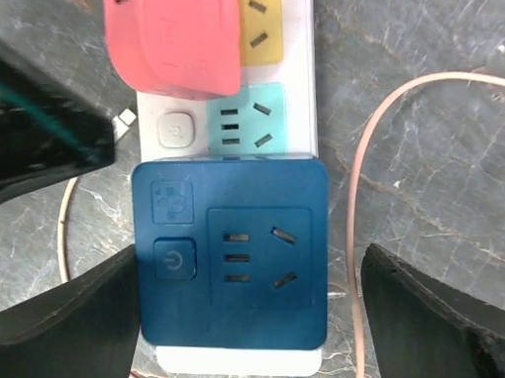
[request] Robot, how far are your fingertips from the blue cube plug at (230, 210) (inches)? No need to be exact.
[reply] 1in
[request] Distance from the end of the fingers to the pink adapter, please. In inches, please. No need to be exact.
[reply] 3in
